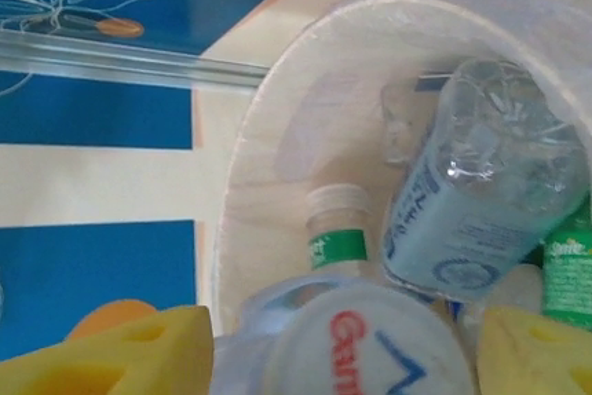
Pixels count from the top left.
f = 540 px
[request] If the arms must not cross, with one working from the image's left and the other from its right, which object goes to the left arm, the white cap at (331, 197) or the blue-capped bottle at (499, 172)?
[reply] the white cap
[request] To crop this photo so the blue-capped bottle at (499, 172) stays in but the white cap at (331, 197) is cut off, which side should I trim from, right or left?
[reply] left
